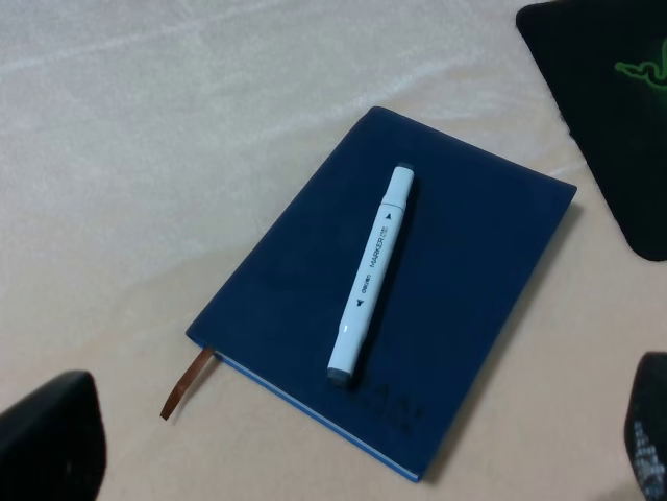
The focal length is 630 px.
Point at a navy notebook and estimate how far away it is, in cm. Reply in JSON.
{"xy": [483, 214], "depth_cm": 39.8}
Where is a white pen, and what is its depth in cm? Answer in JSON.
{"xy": [367, 286], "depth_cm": 35.7}
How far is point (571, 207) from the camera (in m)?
0.411
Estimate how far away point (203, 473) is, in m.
0.327
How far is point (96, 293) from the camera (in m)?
0.382
